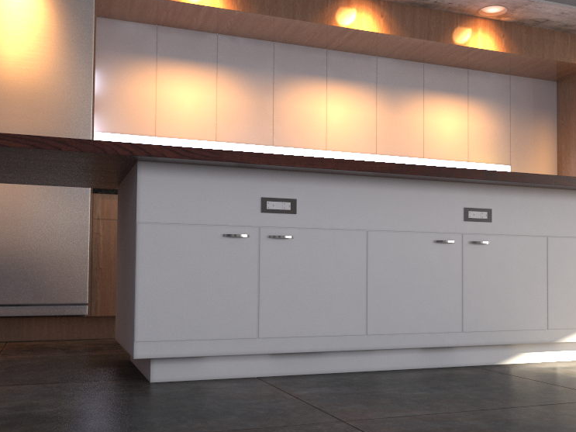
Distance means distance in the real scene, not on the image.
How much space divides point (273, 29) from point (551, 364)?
3507 millimetres

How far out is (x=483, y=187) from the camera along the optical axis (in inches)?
133

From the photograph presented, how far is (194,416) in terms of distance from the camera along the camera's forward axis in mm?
2175

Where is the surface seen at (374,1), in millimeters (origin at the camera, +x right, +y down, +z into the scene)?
(705, -1755, 5666)

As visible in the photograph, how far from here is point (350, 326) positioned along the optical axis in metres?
3.10

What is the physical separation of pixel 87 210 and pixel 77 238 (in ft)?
0.66

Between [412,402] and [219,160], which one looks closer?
[412,402]

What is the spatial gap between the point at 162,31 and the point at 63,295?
228 cm

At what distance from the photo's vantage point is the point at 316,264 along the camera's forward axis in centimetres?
307

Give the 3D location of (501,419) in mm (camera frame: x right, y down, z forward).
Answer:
(667, 636, 2078)

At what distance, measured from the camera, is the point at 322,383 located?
2.82 meters

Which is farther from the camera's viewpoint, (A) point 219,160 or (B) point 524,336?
(B) point 524,336

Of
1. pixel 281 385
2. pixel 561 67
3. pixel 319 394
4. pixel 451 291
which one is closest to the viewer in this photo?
pixel 319 394

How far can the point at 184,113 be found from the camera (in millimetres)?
5651

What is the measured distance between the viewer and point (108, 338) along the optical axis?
4.85 meters

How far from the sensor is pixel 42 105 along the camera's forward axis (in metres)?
4.73

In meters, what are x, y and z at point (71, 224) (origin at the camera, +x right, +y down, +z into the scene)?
(-1.45, 0.06, 4.74)

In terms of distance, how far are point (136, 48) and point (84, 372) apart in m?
3.16

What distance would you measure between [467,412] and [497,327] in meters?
1.25

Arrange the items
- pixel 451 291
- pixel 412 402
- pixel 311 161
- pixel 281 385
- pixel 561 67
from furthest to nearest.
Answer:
pixel 561 67 → pixel 451 291 → pixel 311 161 → pixel 281 385 → pixel 412 402

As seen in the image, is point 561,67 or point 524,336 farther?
point 561,67

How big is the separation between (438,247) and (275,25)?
2.94 metres

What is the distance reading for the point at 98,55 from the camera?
18.0ft
